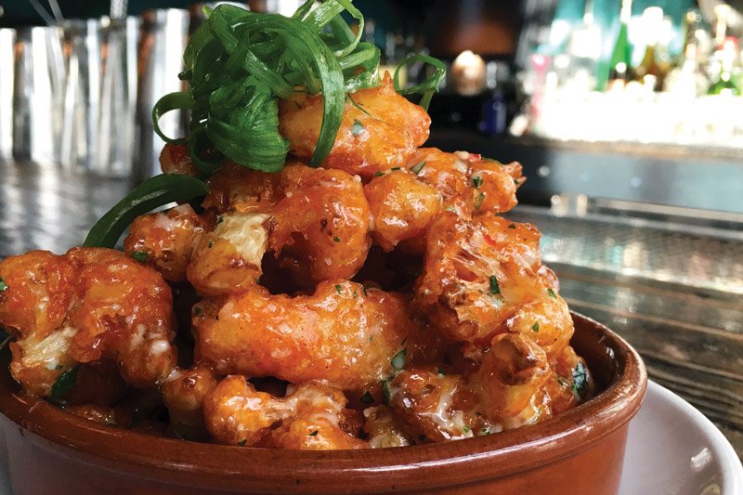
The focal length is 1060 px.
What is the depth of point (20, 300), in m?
0.461
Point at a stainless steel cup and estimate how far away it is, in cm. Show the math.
Pixel: (38, 95)
Endpoints: (36, 161), (40, 27)
Apparent size = sqrt((40 - 36)**2 + (161 - 27)**2) = 134 px
Real size ~ 16.0 cm
Depth = focal length * real size / apparent size = 1060 * 16.0 / 134 = 126.6 cm
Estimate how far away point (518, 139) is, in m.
1.127
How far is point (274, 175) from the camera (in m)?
0.472
